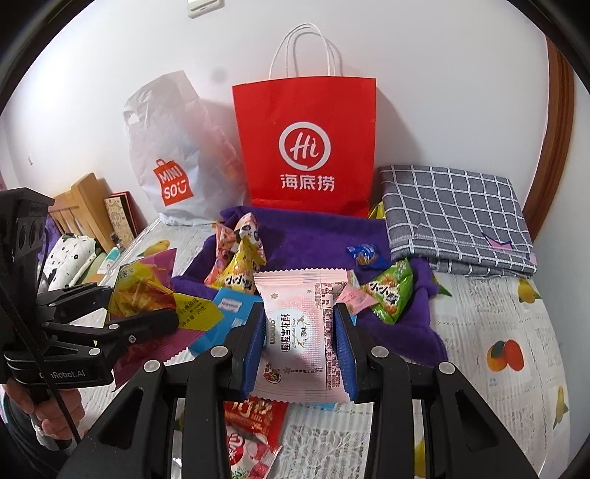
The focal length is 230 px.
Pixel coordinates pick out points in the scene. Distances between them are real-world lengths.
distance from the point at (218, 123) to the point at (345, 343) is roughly 51.1cm
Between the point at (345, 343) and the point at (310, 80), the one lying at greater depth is the point at (310, 80).
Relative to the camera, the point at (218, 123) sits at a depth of 42.8cm.
